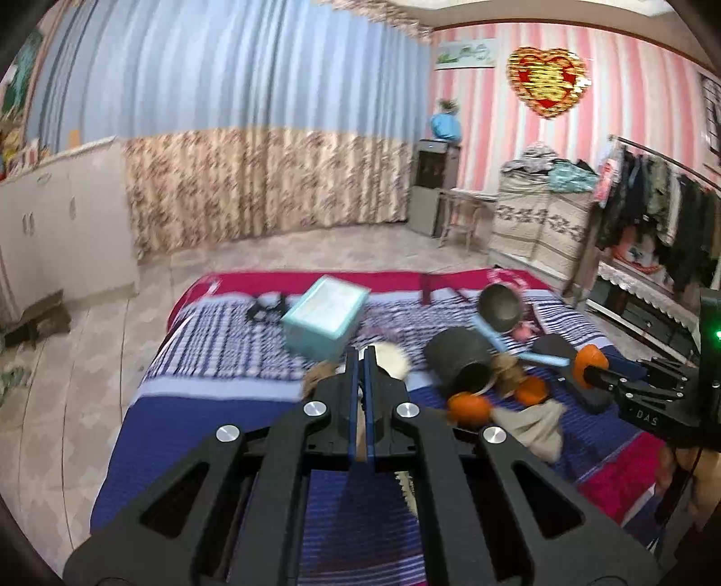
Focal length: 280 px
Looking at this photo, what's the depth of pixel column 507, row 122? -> ~2.08m.
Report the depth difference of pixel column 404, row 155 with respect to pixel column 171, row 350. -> ~2.47m.
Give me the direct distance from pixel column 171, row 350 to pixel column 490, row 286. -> ~0.45m.
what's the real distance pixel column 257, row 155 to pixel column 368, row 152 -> ~1.11m.
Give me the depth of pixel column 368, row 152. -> ~2.53m.
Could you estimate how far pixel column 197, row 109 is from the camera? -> ~1.47m.
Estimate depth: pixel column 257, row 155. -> ~1.94m.
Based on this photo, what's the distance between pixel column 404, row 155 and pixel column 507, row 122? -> ~1.17m.
